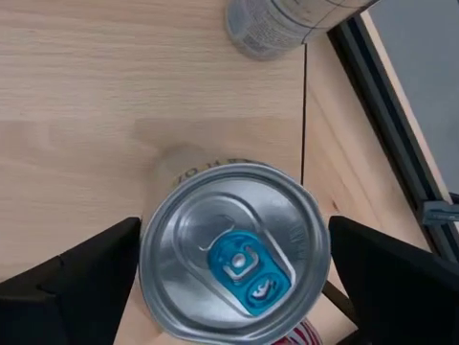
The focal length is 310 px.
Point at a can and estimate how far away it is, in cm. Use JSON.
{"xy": [235, 252], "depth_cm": 9.1}
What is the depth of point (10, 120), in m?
0.194
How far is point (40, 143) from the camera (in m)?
0.199
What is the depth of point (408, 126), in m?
0.256
